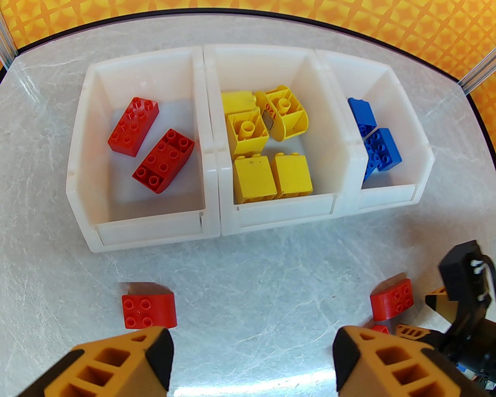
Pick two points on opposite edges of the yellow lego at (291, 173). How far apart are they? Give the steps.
Real size ≈ 3.5 cm
Edge pixels: (273, 177), (309, 171)
Size in pixels = √((309 − 273)² + (177 − 171)²) = 36 px
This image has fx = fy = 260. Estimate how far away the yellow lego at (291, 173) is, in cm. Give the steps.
Distance from the camera = focal length × real size / size in pixels = 260 × 3.5 / 36 = 25.3 cm
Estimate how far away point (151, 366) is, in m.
0.066
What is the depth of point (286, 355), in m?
0.228
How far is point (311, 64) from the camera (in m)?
0.234
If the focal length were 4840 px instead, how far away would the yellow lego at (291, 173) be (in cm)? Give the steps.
Distance from the camera = focal length × real size / size in pixels = 4840 × 3.5 / 36 = 470.6 cm
